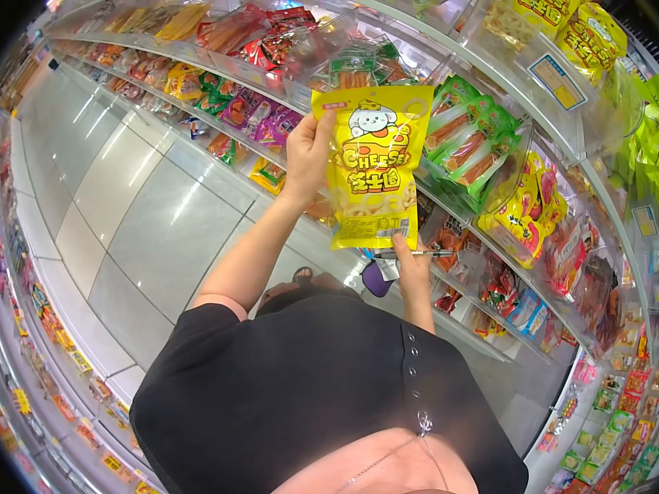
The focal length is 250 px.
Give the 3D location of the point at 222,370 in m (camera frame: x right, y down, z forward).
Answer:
(-0.075, 0.085, 0.150)

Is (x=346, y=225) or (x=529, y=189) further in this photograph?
(x=529, y=189)

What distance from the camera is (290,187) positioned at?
31.0 cm

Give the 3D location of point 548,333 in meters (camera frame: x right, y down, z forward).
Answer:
(0.950, 0.376, 0.744)

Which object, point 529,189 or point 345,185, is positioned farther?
point 529,189

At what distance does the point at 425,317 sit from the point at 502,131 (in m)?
0.481

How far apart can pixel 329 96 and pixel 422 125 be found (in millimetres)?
120

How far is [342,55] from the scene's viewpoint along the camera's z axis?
0.458m

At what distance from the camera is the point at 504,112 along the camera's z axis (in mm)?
437

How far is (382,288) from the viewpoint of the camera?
1.907ft

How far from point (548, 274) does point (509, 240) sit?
0.716ft

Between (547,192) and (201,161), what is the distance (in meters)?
1.622

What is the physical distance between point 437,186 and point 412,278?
0.206 m

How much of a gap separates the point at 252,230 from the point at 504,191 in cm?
50.6

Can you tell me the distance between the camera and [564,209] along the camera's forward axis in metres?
0.444

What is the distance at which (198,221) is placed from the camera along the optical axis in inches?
53.96

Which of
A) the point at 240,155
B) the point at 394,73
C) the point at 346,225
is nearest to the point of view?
the point at 346,225

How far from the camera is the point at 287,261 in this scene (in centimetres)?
132.5

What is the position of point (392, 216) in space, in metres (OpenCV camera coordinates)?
(0.090, -0.045, 0.356)

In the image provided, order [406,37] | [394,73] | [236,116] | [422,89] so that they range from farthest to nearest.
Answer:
[236,116] → [406,37] → [394,73] → [422,89]

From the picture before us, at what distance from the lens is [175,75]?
699 millimetres

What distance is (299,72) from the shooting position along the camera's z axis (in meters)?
0.472

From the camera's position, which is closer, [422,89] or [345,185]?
[422,89]
